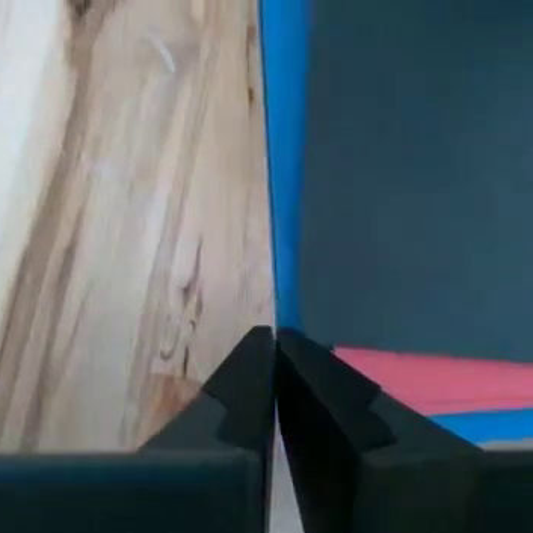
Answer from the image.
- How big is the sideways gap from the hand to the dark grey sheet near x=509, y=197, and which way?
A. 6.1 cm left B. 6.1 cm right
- B
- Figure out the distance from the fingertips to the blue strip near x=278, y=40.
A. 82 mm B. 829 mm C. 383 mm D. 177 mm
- A
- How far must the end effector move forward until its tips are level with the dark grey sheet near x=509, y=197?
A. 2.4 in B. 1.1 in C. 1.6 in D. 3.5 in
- B
